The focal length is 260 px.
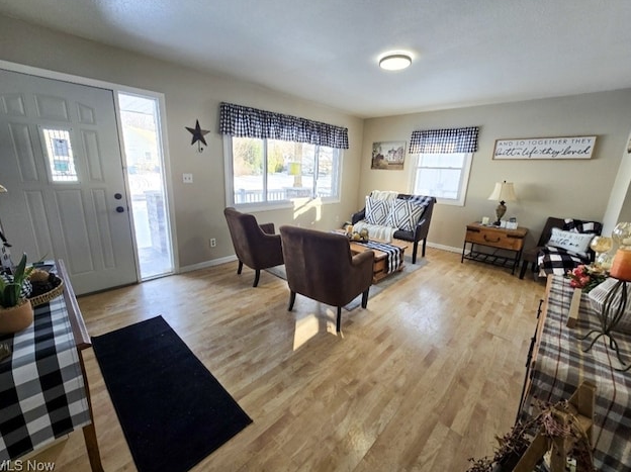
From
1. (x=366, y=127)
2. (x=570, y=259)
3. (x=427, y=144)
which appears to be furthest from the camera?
(x=366, y=127)

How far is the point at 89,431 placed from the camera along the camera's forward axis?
110 cm

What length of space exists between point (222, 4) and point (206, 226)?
238 cm

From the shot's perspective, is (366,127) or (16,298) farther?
(366,127)

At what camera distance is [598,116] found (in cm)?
325

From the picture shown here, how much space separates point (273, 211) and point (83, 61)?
2612 mm

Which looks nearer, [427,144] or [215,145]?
[215,145]

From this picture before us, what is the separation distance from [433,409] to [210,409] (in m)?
1.30

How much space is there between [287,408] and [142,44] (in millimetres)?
3245

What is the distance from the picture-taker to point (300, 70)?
291cm

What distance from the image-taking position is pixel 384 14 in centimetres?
182

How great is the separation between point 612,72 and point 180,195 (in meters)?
4.71

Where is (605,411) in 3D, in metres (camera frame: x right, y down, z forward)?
(0.92, 0.56, 0.84)

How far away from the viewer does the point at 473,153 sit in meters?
4.22

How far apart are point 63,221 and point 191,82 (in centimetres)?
196

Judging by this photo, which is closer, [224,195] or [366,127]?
[224,195]

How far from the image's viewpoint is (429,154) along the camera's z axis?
4.71m

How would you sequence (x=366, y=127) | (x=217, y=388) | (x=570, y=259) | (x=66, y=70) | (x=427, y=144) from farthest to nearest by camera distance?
(x=366, y=127) > (x=427, y=144) > (x=570, y=259) > (x=66, y=70) > (x=217, y=388)

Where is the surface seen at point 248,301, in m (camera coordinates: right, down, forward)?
(-0.69, 0.67, 2.70)

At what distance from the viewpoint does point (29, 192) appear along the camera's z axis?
2294 millimetres

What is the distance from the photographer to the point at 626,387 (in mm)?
852

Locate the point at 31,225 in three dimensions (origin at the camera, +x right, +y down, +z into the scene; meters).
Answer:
(-2.51, -0.09, 2.34)

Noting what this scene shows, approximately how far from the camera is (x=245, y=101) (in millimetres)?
3525
